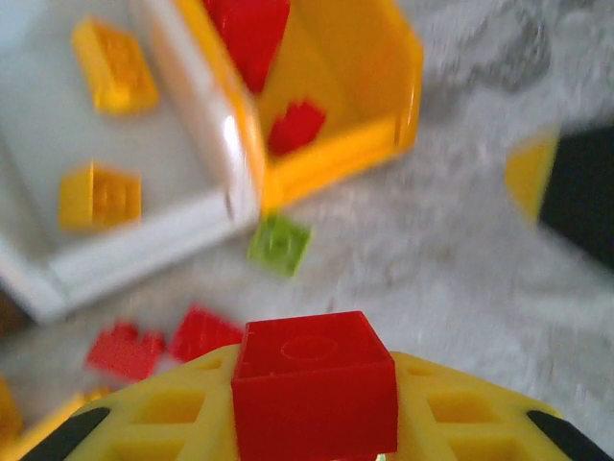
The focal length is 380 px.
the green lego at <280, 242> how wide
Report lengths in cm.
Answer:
3.1 cm
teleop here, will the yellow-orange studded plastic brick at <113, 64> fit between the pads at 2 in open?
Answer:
Yes
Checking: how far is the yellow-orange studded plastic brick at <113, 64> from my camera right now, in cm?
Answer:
21.4 cm
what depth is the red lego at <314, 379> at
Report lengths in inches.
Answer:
2.8 in
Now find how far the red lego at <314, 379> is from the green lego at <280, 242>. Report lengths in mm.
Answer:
162 mm
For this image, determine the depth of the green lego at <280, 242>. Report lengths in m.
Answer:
0.230 m
